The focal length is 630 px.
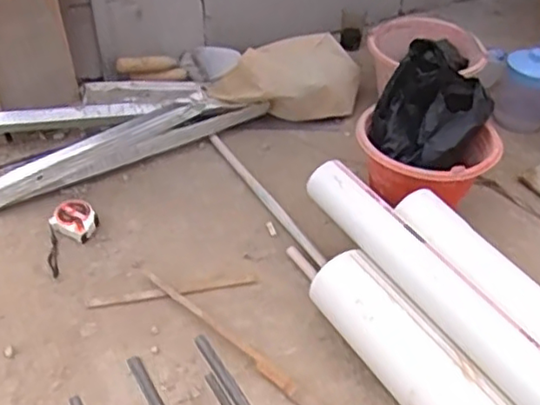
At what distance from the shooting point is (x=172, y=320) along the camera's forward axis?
103.8cm

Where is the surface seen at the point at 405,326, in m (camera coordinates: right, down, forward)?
(0.190, 0.174, 0.882)

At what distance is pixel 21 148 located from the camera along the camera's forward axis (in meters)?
1.437

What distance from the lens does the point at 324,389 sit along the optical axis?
94.7cm

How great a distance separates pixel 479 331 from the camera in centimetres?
84.0

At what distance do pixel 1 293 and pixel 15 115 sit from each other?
465mm

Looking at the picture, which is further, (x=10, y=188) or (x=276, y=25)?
(x=276, y=25)

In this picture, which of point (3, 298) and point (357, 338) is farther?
point (3, 298)

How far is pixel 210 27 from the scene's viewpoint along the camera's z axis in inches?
63.62

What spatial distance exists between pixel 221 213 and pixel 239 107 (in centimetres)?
29.7

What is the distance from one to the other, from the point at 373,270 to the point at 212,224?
378 millimetres

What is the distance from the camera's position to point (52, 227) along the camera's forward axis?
1184mm

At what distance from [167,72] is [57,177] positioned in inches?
17.99

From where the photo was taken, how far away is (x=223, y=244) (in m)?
1.171

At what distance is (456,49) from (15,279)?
43.07 inches

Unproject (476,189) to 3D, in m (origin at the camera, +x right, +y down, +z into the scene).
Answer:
(0.442, -0.027, 1.345)

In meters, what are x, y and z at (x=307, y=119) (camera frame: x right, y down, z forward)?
(0.087, -0.193, 1.466)

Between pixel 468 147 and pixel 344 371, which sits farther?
pixel 468 147

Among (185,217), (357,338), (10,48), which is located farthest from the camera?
(10,48)

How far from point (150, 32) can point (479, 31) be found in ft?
3.405

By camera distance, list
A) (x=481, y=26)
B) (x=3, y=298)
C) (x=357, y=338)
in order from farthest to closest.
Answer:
(x=481, y=26) > (x=3, y=298) > (x=357, y=338)

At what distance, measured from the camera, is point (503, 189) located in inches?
52.76

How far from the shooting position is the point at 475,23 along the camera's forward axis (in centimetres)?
198.8
